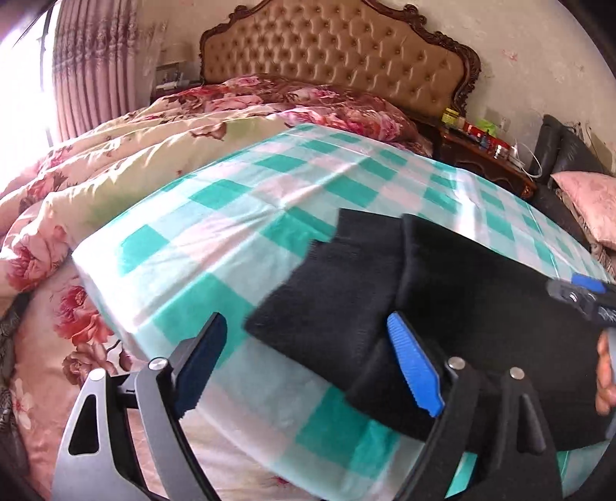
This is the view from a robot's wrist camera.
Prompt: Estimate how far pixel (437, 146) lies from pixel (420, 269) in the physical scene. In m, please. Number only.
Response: 1.133

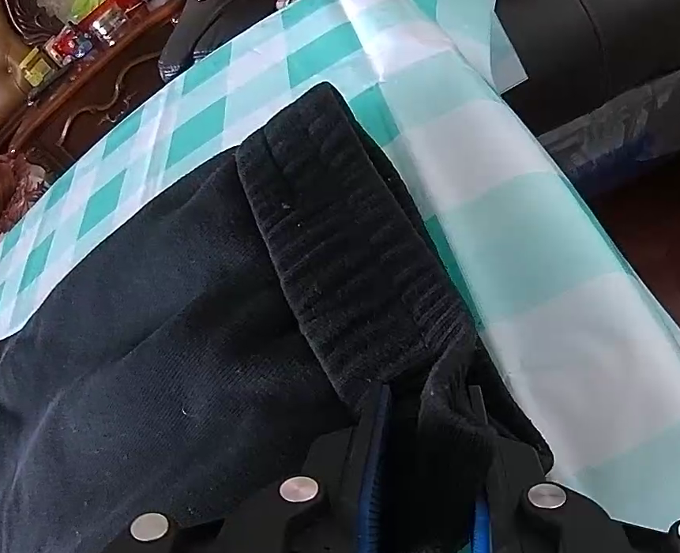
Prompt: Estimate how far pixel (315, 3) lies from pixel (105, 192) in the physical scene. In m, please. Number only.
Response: 0.252

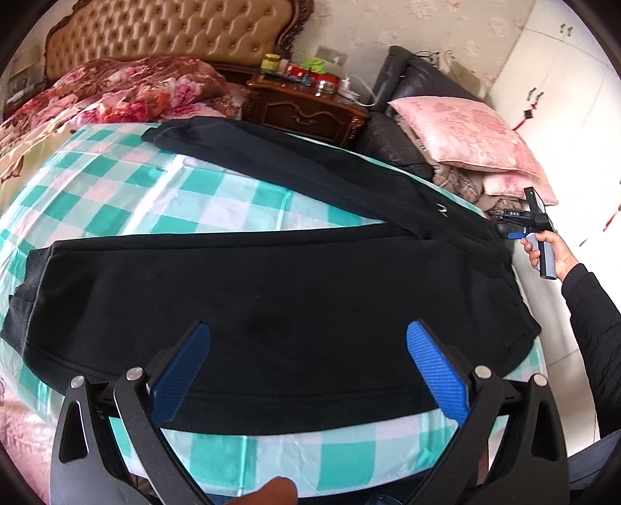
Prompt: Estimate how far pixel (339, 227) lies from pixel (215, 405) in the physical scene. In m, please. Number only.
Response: 0.269

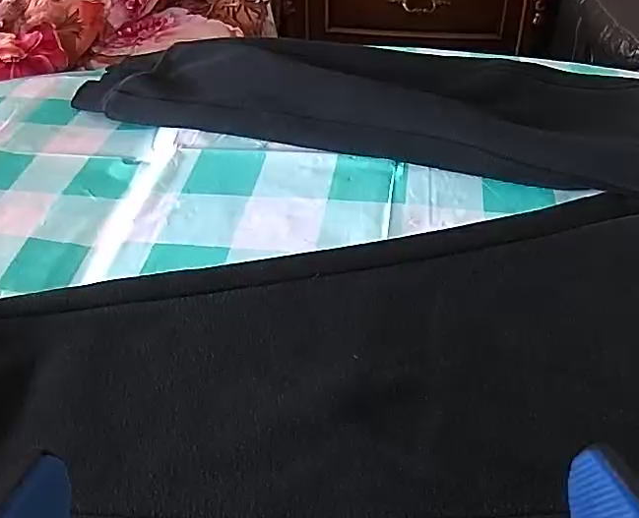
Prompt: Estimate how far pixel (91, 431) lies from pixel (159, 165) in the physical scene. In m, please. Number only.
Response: 0.259

